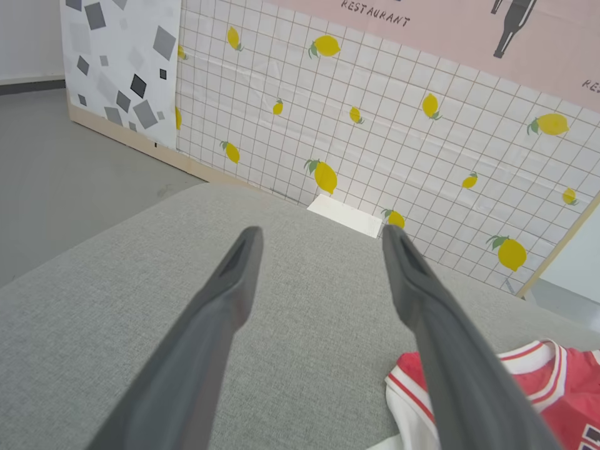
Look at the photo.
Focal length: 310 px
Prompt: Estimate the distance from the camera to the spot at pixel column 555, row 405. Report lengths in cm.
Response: 24.6 centimeters

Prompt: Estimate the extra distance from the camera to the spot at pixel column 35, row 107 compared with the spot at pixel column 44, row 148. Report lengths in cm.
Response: 24.5 centimeters

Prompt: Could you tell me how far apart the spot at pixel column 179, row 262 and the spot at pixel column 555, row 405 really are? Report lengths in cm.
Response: 37.1 centimeters

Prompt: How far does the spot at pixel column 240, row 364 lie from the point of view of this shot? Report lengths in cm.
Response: 24.4 centimeters

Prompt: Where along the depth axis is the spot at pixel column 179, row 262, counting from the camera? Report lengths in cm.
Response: 32.6 centimeters

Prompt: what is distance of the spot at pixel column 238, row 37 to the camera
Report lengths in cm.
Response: 86.3 centimeters

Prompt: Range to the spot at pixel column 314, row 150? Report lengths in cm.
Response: 94.3 centimeters

